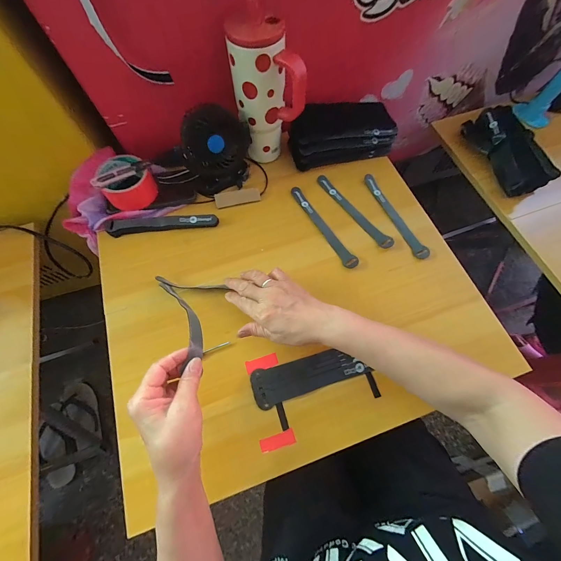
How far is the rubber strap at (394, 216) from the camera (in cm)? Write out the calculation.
Edge pixels: (364, 178), (426, 258)
Real span: about 19.0 cm
Span in pixels = sqrt((426 - 364)^2 + (258 - 178)^2) = 101 px
Focal length: about 260 px
Distance from the camera = focal length * real span / span in pixels = 260 * 19.0 / 101 = 48.9 cm
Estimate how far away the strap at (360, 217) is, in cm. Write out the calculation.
Edge pixels: (317, 179), (391, 247)
Real span: about 18.9 cm
Span in pixels = sqrt((391 - 317)^2 + (247 - 179)^2) = 100 px
Distance from the camera = focal length * real span / span in pixels = 260 * 18.9 / 100 = 49.1 cm
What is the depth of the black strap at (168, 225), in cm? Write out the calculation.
Edge pixels: (104, 230), (218, 218)
Real span: about 20.7 cm
Span in pixels = sqrt((218 - 104)^2 + (230 - 218)^2) = 115 px
Distance from the camera = focal length * real span / span in pixels = 260 * 20.7 / 115 = 46.8 cm
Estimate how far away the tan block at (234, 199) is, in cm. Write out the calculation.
Edge pixels: (214, 201), (260, 192)
Real span: about 8.9 cm
Span in pixels = sqrt((260 - 214)^2 + (201 - 192)^2) = 47 px
Distance from the camera = focal length * real span / span in pixels = 260 * 8.9 / 47 = 49.2 cm
